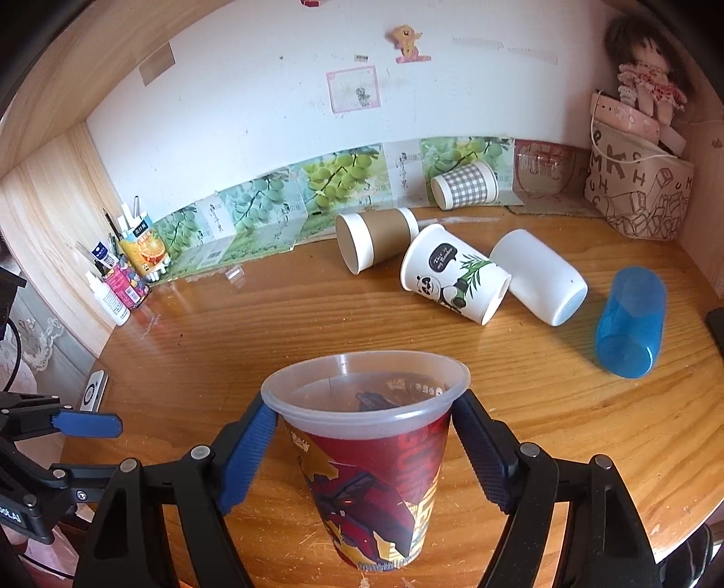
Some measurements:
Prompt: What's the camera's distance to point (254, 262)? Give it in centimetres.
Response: 40.4 centimetres

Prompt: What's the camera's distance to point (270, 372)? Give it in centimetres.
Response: 25.9 centimetres

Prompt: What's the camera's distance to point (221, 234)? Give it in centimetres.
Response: 49.6 centimetres

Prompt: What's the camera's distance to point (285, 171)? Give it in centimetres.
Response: 39.7 centimetres

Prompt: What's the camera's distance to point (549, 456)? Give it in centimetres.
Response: 6.4 centimetres

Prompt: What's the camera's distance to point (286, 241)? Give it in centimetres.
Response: 42.0 centimetres

